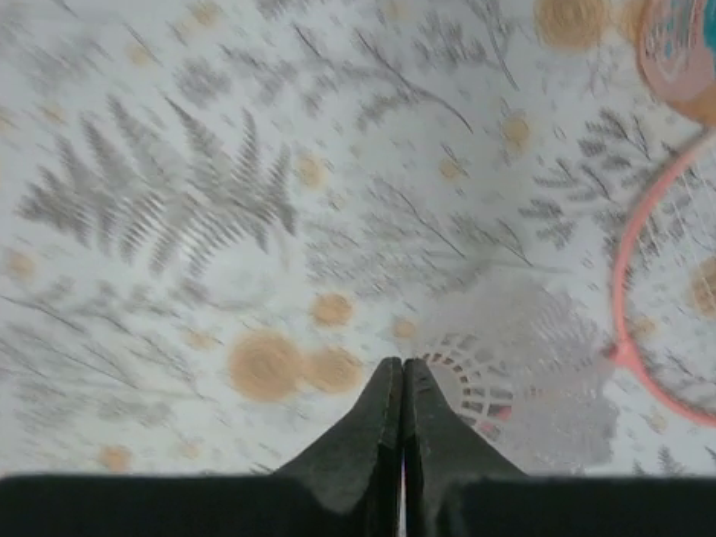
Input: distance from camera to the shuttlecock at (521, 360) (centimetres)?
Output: 35.9 centimetres
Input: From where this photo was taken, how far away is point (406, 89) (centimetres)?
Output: 32.8 centimetres
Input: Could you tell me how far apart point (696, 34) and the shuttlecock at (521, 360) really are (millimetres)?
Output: 198 millimetres
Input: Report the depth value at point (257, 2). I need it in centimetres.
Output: 32.3 centimetres
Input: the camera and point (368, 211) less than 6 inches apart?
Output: no
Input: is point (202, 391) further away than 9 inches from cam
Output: yes
